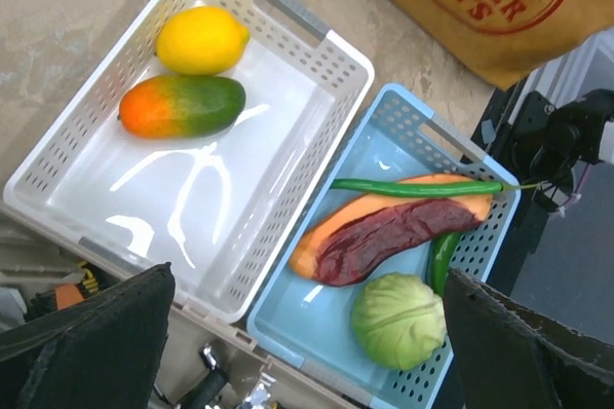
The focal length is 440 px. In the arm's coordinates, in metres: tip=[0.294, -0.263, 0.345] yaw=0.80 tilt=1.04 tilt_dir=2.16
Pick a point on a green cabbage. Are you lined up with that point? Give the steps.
Green cabbage: at (396, 320)
Spot straight below the gripper: (212, 275)
Offset right in the picture: about 0.173 m
Offset up in the picture: about -0.041 m
Picture right, in the arm's axes = (cos(yaw), sin(yaw)) = (cos(0.80), sin(0.80)) = (0.697, 0.717)
Picture up, in the arm's axes = (-sin(yaw), cos(yaw)) = (-0.717, 0.697)
Move = offset right * picture right + offset up * picture up = 0.173 * (0.697, 0.717) + (-0.041) * (-0.717, 0.697) = (0.150, 0.095) m
Target = tip + move = (0.294, -0.263) + (0.150, 0.095) = (0.444, -0.168) m
Distance to move = sqrt(0.150^2 + 0.095^2) = 0.178 m
Lined up (within 0.02 m)? 0.178 >= 0.02, so no
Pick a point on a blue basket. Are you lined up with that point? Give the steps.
Blue basket: at (396, 145)
Spot straight below the gripper: (212, 275)
Offset right in the picture: about 0.215 m
Offset up in the picture: about 0.162 m
Picture right, in the arm's axes = (cos(yaw), sin(yaw)) = (cos(0.80), sin(0.80)) = (0.697, 0.717)
Picture up, in the arm's axes = (-sin(yaw), cos(yaw)) = (-0.717, 0.697)
Move = offset right * picture right + offset up * picture up = 0.215 * (0.697, 0.717) + 0.162 * (-0.717, 0.697) = (0.034, 0.267) m
Target = tip + move = (0.294, -0.263) + (0.034, 0.267) = (0.328, 0.004) m
Distance to move = sqrt(0.034^2 + 0.267^2) = 0.269 m
Lined up (within 0.02 m)? 0.269 >= 0.02, so no
